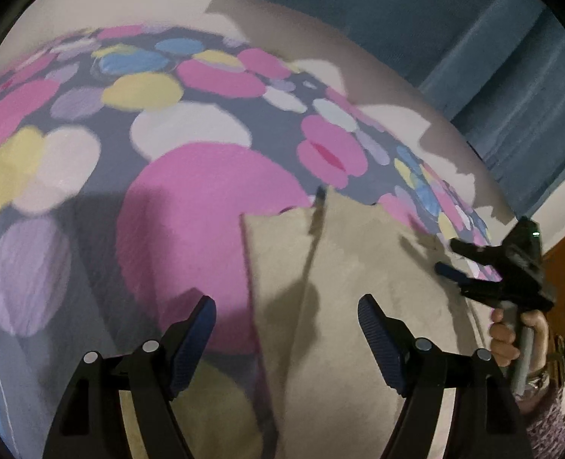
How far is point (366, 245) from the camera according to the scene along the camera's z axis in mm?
210

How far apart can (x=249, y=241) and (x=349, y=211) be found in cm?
12.0

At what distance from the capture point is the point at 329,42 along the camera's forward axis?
0.401 meters

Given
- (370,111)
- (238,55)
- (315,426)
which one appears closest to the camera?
(315,426)

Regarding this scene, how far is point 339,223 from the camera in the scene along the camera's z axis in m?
0.206

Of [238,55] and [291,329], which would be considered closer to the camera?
[291,329]

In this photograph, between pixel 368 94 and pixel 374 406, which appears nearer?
pixel 374 406

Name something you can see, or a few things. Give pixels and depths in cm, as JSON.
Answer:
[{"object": "bedspread", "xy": [195, 197], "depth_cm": 15.2}, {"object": "beige knit garment", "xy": [361, 288], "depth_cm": 17.5}]

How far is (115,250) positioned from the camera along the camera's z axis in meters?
0.106

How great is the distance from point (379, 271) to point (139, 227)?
0.648 ft

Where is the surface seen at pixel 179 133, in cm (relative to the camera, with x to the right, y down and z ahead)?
(-9.2, -8.6, 18.0)

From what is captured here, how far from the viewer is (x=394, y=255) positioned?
22.6 centimetres

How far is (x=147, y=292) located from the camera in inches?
4.09

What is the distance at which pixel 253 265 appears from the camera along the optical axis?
0.143m

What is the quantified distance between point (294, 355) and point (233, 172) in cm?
14.4

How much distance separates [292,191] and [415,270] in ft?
0.550

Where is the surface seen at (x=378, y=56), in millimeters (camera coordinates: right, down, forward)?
(196, -363, 348)

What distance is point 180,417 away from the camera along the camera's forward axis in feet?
0.242
